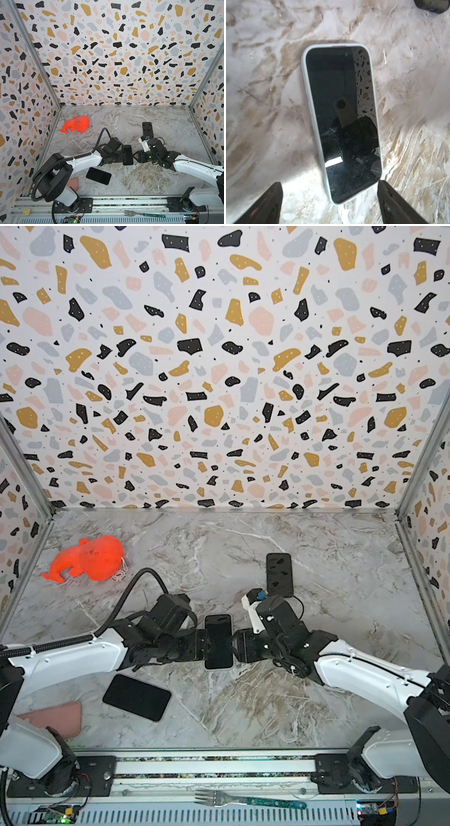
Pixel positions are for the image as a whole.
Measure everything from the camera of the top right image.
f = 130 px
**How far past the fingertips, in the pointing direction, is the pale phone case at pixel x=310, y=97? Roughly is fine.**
5 centimeters from the fingertips.

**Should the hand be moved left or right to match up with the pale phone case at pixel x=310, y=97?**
Left.

